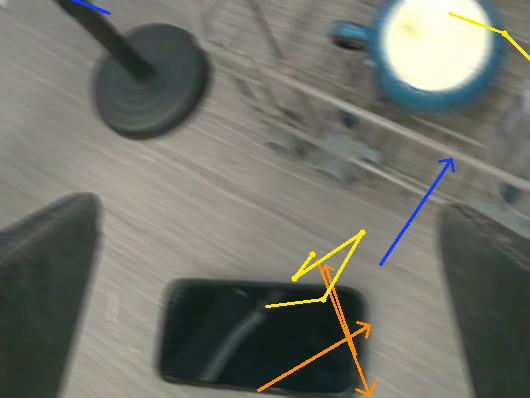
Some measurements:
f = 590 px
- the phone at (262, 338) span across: 2.9 inches
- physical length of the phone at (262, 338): 5.9 inches
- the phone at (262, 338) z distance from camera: 16.3 inches
